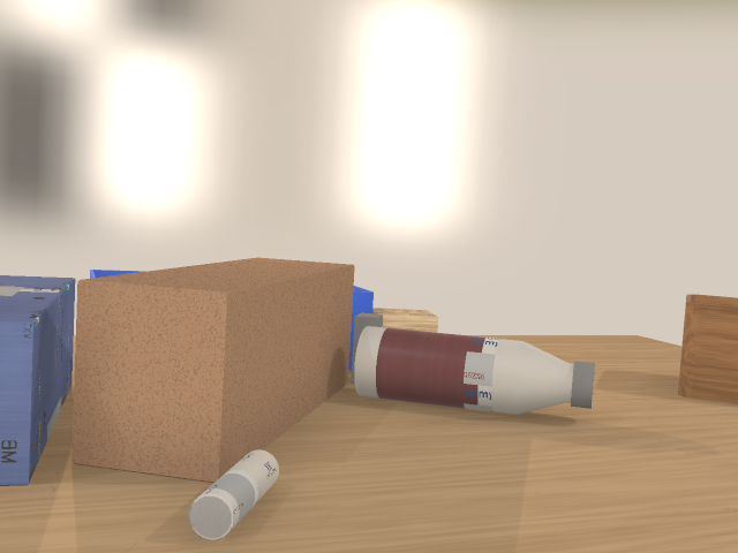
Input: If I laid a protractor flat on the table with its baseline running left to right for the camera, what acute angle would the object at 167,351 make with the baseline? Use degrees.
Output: 77
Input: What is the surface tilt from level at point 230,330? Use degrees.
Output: 90
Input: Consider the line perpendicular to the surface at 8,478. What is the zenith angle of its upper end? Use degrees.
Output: 88
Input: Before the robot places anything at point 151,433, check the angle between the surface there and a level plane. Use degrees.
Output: 90
